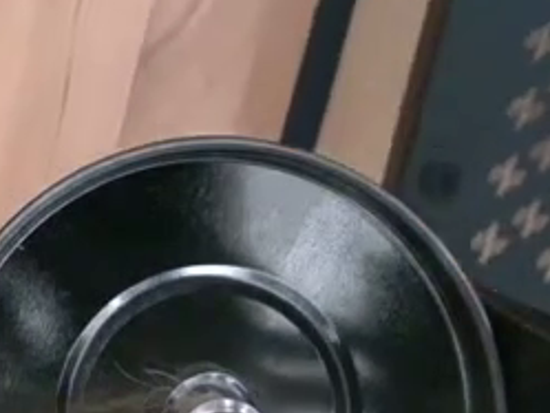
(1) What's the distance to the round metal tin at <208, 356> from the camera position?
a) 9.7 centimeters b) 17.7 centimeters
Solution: a
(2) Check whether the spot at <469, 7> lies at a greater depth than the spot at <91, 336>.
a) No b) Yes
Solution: b
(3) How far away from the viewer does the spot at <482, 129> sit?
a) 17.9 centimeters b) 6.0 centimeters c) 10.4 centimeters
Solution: a
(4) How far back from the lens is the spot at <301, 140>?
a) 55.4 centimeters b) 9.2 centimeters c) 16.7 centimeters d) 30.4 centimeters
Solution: d
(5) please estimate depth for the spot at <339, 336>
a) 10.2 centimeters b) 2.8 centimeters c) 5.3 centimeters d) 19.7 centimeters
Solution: a
